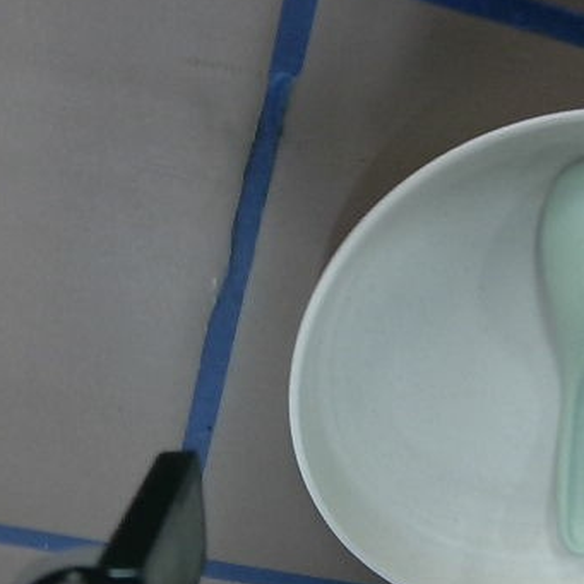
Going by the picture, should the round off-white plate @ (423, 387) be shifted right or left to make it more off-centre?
right
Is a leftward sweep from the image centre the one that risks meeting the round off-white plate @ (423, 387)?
no
